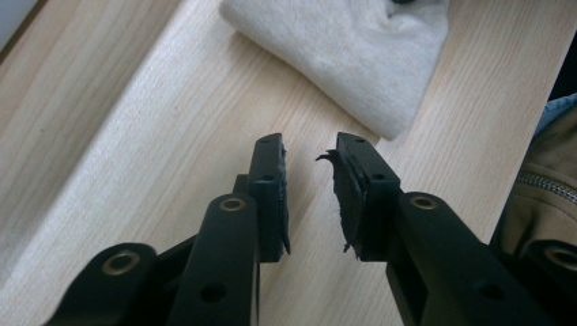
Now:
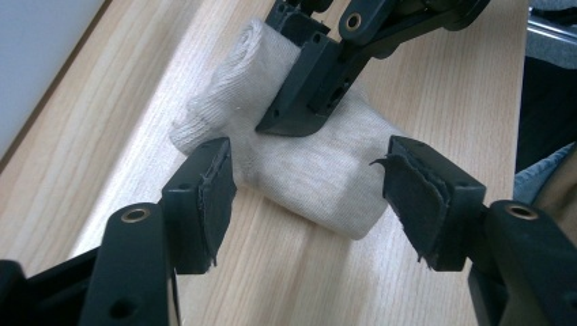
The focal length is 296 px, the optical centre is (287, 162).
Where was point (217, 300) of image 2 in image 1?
[281, 124]
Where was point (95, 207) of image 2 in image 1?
[174, 17]
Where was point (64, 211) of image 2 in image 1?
[143, 14]
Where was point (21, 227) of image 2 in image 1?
[100, 19]
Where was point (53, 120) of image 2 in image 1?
out of view
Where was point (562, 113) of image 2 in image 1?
out of view
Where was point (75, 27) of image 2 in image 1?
out of view
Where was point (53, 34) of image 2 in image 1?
out of view
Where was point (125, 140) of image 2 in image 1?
out of view
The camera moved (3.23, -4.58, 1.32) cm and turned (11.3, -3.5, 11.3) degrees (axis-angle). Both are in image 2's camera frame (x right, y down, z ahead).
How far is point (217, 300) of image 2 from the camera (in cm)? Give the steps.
Same point in image 1: (281, 124)
Lens distortion: small
Corrected for the turn = (281, 124) rotated by (-11.3, 3.5, -11.3) degrees = (297, 182)
Shift in y = 182 - 300 = -118 px
Pixels from centre = 182 - 162 = 20 px
Depth = (focal length * move down - pixels from centre * move ahead) / shift = (296 * (-4.58) - 20 * 1.32) / (-118) = (-1355.68 - 26.4) / (-118) = -1382.08 / (-118) = 11.7 cm
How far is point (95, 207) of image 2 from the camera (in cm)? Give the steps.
Same point in image 1: (174, 17)
Lens distortion: small
Corrected for the turn = (174, 17) rotated by (-11.3, 3.5, -11.3) degrees = (182, 106)
Shift in y = 106 - 207 = -101 px
Pixels from centre = 106 - 162 = -56 px
Depth = (focal length * move down - pixels from centre * move ahead) / shift = (296 * (-4.58) - (-56) * 1.32) / (-101) = (-1355.68 - (-73.92)) / (-101) = -1281.76 / (-101) = 12.7 cm
